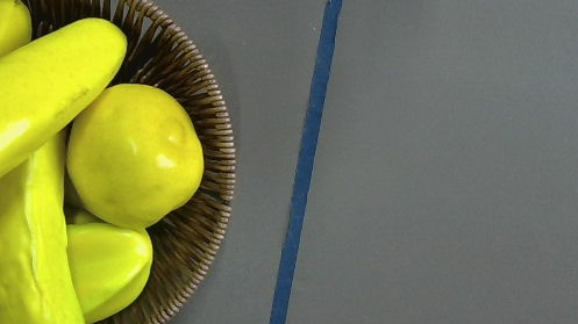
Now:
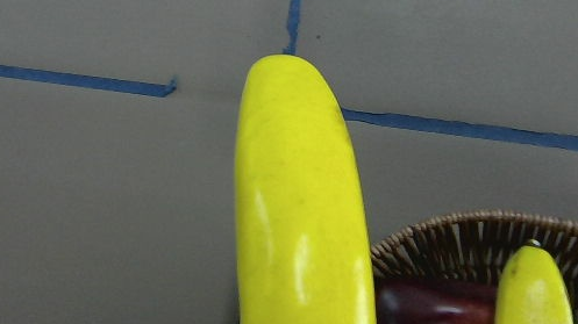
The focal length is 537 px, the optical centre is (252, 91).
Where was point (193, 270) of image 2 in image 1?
out of view
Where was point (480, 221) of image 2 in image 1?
out of view
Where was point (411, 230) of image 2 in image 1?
out of view
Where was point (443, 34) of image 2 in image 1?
out of view
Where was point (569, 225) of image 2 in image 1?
out of view
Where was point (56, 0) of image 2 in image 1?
out of view
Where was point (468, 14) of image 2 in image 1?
out of view
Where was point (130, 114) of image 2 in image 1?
out of view
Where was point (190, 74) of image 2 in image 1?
out of view
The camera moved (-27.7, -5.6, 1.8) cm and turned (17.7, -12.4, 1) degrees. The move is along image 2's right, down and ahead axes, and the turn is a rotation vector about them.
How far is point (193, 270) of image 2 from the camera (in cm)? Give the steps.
Same point in image 1: out of view, so can't triangulate
Depth by eye ≈ 38.8 cm
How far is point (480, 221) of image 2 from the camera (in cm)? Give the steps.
Same point in image 1: out of view, so can't triangulate
Depth by eye ≈ 31.8 cm
